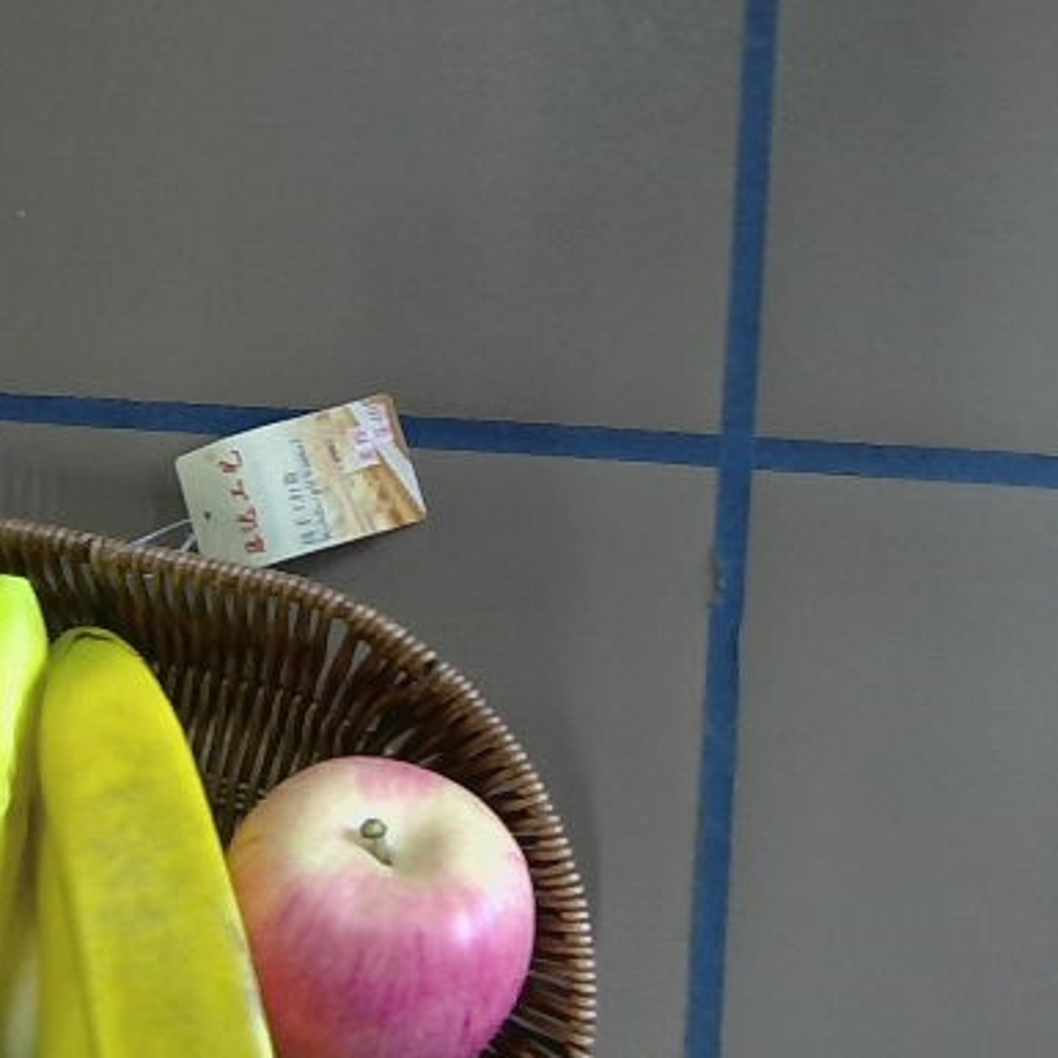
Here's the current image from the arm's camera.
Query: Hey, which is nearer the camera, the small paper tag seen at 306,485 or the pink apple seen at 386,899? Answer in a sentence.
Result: Looking at the small paper tag seen at 306,485 and the pink apple seen at 386,899, the camera sits closer to the pink apple.
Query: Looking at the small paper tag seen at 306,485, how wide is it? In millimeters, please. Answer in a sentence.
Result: The width of the small paper tag seen at 306,485 is 41 mm.
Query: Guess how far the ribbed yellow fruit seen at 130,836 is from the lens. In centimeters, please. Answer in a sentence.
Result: The z-distance from the camera to the ribbed yellow fruit seen at 130,836 is 29.5 cm.
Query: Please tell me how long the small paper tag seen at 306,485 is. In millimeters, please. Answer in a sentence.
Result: The maximum extent of the small paper tag seen at 306,485 is roughly 71 mm.
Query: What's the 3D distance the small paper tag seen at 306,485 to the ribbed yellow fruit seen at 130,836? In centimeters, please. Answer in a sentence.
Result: Measured in 3D, the distance from the small paper tag seen at 306,485 to the ribbed yellow fruit seen at 130,836 is 13.5 cm.
